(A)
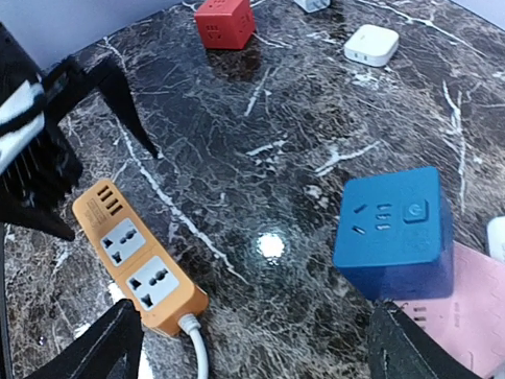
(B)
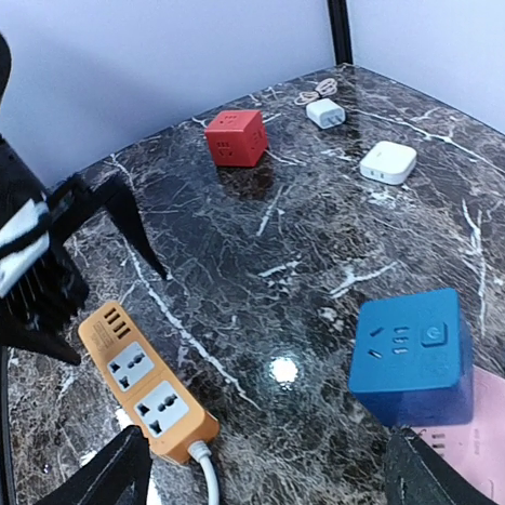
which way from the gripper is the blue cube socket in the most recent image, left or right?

Right.

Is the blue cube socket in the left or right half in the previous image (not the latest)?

Right.

